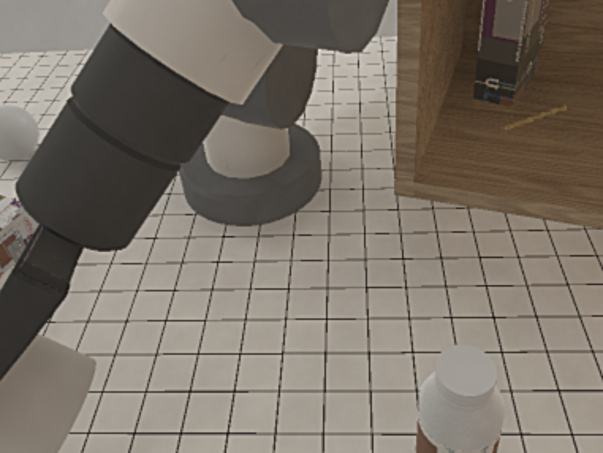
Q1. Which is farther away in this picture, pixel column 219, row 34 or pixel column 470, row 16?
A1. pixel column 470, row 16

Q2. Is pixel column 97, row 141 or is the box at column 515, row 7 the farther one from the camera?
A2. box at column 515, row 7

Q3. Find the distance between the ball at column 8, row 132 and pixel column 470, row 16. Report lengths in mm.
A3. 505

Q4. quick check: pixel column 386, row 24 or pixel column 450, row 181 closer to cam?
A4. pixel column 450, row 181

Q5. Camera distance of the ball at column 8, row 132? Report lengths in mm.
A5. 619

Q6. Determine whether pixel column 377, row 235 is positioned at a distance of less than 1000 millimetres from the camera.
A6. yes

